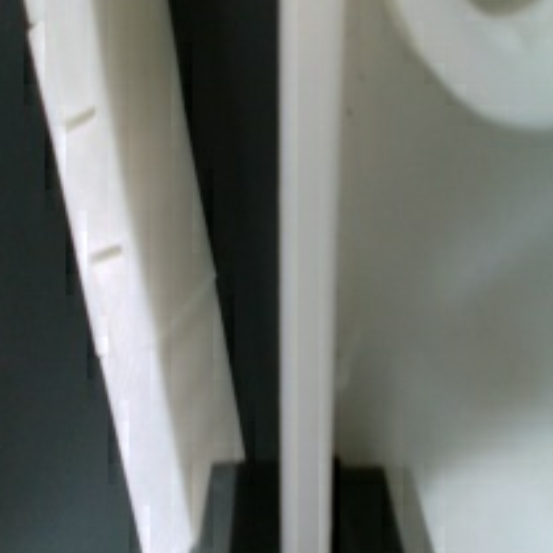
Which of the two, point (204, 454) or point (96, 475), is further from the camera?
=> point (96, 475)
